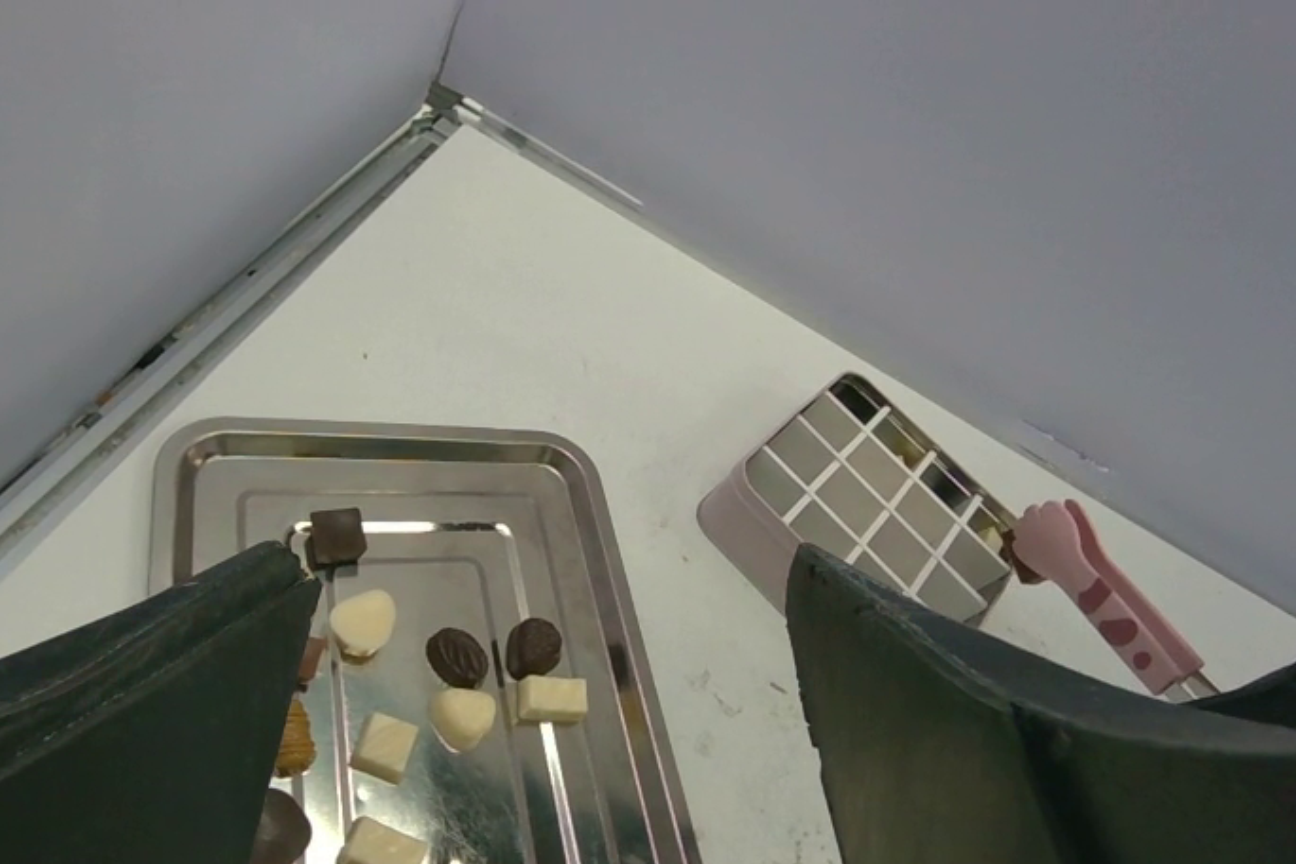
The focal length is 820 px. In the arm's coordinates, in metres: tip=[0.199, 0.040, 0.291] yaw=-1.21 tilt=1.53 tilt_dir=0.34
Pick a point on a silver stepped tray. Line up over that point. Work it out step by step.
Silver stepped tray: pixel (205, 456)
Spot straight below the gripper: (321, 853)
Error right in the image: about -0.099 m
Error up in the image: about 0.193 m
Image right, in the arm's axes = (cos(yaw), sin(yaw)) = (cos(-1.21), sin(-1.21)) = (0.353, -0.936)
Image up, in the arm's axes = (-sin(yaw), cos(yaw)) = (0.936, 0.353)
Move = error right * image right + error up * image up = -0.099 * (0.353, -0.936) + 0.193 * (0.936, 0.353) = (0.146, 0.161) m
Target = tip + move = (0.199, 0.040) + (0.146, 0.161) = (0.345, 0.201) m
Length of the move = sqrt(0.146^2 + 0.161^2) = 0.217 m
Lined up already (within 0.02 m)? 0.217 >= 0.02, so no
